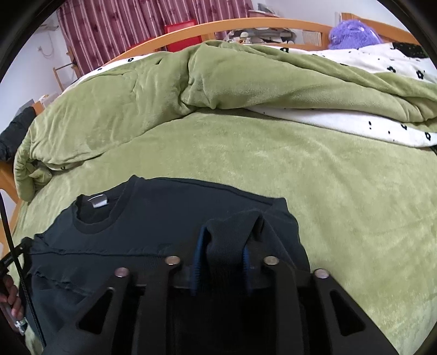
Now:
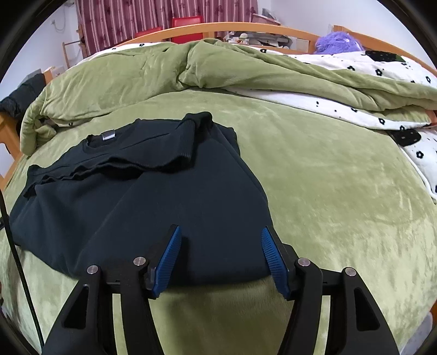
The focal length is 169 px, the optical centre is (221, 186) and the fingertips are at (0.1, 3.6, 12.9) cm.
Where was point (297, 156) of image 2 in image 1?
[372, 237]
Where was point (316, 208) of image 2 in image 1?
[387, 314]
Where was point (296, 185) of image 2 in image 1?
[373, 292]
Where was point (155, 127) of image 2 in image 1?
[157, 195]
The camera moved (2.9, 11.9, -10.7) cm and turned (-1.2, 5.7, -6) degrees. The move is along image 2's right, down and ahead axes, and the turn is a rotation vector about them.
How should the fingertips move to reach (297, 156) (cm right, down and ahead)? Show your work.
In image 1: (372, 237)
Lens distortion: too large to triangulate
Estimated depth ≈ 24.8 cm
Right of the camera ≈ 12.2 cm
Down from the camera ≈ -4.8 cm
From the fingertips = (right, down, depth) - fingertips = (12.2, -4.8, 24.8) - (0.1, 3.6, 12.9) = (12.1, -8.4, 11.9) cm
If I closed now, would that point be between the fingertips? no
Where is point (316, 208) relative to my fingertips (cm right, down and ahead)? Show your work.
In image 1: (387, 314)
Lens distortion: too large to triangulate
Estimated depth ≈ 18.8 cm
Right of the camera ≈ 11.9 cm
Down from the camera ≈ 2.8 cm
From the fingertips = (right, down, depth) - fingertips = (11.9, 2.8, 18.8) - (0.1, 3.6, 12.9) = (11.8, -0.8, 5.9) cm
If I closed now, would that point be between the fingertips? no
